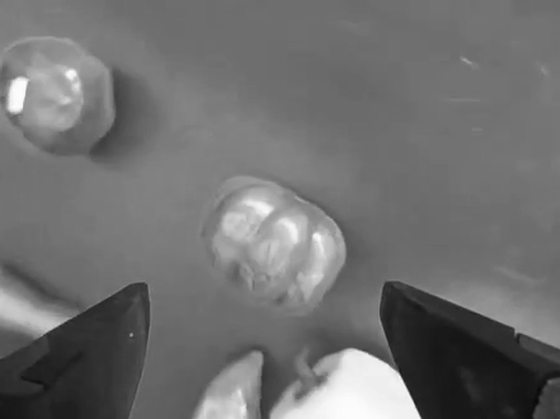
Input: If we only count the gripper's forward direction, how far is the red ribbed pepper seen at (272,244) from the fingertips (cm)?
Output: 9.3 centimetres
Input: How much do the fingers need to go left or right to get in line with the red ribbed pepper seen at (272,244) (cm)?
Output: right: 1.0 centimetres
